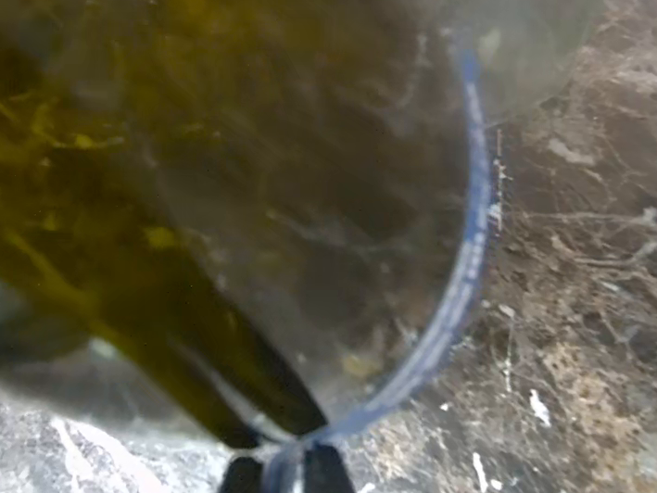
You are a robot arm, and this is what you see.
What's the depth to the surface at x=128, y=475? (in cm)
24.2 cm.

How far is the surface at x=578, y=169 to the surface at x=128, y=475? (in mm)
193 mm.

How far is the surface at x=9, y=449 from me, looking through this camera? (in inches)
10.0 in.

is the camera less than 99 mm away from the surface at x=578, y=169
Nope.

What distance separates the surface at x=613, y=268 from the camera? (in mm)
218 mm.

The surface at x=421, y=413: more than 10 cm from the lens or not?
Yep.

